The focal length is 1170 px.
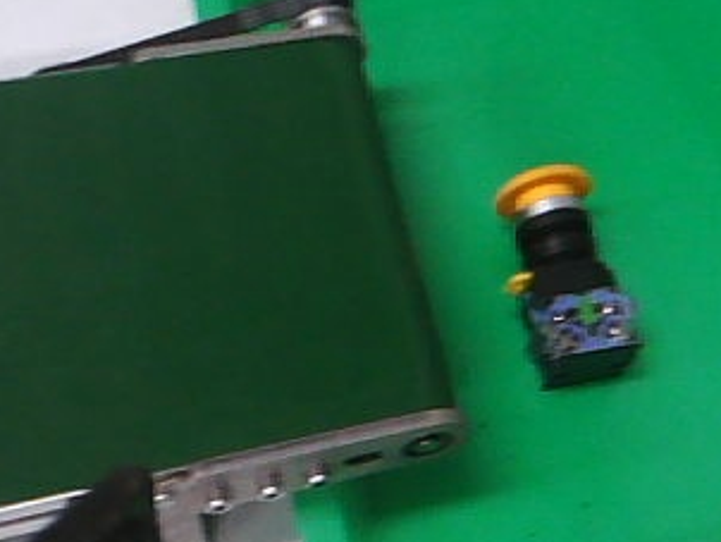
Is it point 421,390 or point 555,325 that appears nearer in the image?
point 421,390

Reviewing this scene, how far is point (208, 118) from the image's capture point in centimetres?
40.1

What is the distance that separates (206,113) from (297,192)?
0.04 metres

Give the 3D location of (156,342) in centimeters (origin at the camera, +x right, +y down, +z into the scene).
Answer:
(-6.0, 2.1, 35.9)

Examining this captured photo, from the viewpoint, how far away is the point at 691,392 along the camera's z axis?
0.43 metres

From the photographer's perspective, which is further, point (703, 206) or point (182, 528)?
point (703, 206)

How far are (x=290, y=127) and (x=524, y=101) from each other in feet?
0.45

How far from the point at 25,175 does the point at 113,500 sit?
30.0cm

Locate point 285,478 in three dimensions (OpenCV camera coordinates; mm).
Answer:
(-21, 60, 346)

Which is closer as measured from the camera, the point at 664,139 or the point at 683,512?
the point at 683,512

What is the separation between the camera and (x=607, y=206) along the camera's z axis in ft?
1.55

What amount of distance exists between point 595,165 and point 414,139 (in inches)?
3.02

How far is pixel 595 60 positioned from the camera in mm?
512

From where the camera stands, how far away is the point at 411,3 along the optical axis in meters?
0.52

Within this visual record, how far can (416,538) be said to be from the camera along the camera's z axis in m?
0.40

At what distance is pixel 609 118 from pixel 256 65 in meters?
0.17

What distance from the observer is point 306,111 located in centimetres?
40.5

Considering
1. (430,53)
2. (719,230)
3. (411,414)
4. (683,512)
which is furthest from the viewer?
(430,53)

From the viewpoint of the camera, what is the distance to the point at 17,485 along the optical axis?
0.34m

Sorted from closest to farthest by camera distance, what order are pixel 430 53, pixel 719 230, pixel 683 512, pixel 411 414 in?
pixel 411 414 < pixel 683 512 < pixel 719 230 < pixel 430 53

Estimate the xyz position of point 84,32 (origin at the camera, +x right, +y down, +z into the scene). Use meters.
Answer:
(-0.116, -0.101, 0.509)

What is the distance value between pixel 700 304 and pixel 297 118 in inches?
6.83

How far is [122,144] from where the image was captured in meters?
0.39
